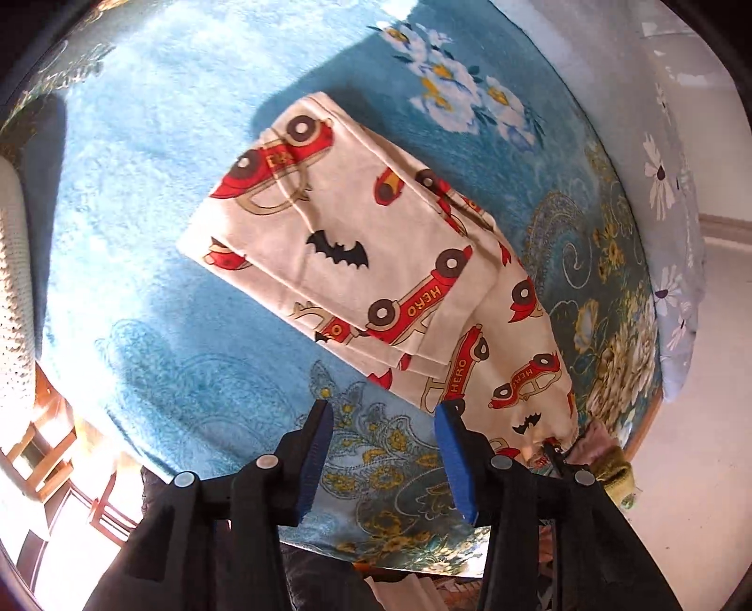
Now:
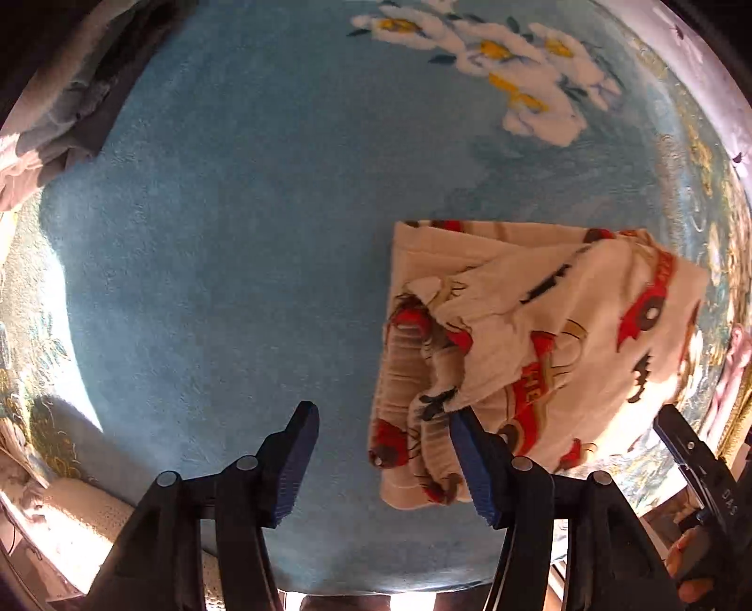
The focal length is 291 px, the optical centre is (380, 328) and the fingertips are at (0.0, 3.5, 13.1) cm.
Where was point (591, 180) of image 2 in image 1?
[456, 156]
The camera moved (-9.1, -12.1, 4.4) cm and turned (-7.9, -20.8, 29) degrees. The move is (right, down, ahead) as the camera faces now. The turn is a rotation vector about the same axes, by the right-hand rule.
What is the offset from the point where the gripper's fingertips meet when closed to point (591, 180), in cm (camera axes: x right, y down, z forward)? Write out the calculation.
Match in image 1: (456, 156)
Lens distortion: significant, but it mostly cancels in the depth
Corrected for the turn = (456, 156) rotated by (7.9, 20.8, -29) degrees = (461, 22)
Parallax in y = 22 - 180 = -158 px
Pixels from centre = 22 - 328 = -306 px
Depth = (focal length × move down - pixels from centre × move ahead) / parallax = (291 × (-12.1) - (-306) × 4.4) / (-158) = (-3521.1 - (-1346.4)) / (-158) = -2174.7 / (-158) = 13.8 cm
Right of the camera ≈ 14.3 cm
Down from the camera ≈ -10.0 cm
From the fingertips = (right, down, depth) - fingertips = (14.3, -10.0, 13.8) - (0.0, 3.5, 13.1) = (14.3, -13.5, 0.7) cm
Between the fingers? no
